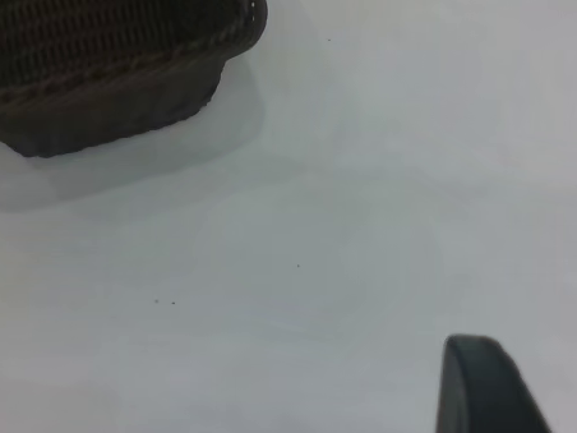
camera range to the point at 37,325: 0.44 meters
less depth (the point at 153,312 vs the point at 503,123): the point at 153,312
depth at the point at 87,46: 0.52 meters
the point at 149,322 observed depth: 0.45 meters
